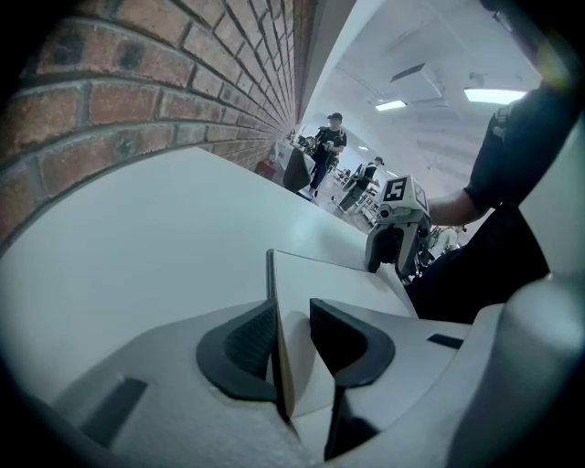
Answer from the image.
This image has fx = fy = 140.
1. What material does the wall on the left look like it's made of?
Brick
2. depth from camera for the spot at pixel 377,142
3337 millimetres
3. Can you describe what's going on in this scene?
A gripper with dark jaws is at the edge of a thin, flat, pale item on a white surface beside a wall. A person in dark clothes on the right has a second gripper with a black and white marker on it. Other people are in the background of a bright room with ceiling lights.
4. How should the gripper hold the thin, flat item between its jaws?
Close the jaws gently on its edge and keep it steady so that it doesn't bend or slip.
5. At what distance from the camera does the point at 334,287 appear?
148 millimetres
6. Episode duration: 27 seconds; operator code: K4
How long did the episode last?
The episode lasted 27 seconds.
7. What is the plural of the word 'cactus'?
Cacti or cactuses
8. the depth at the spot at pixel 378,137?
3217 millimetres
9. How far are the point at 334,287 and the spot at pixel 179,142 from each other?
390 millimetres
